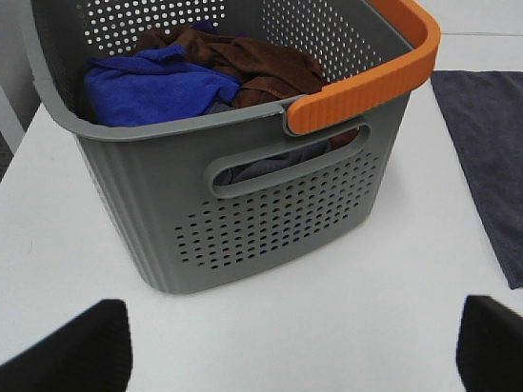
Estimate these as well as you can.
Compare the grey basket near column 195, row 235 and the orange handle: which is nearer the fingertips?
the orange handle
